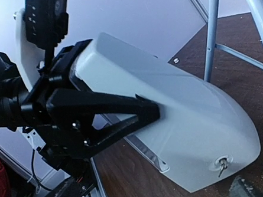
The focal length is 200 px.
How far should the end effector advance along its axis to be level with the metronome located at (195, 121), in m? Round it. 0.07 meters ahead.
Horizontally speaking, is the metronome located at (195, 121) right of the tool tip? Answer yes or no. yes
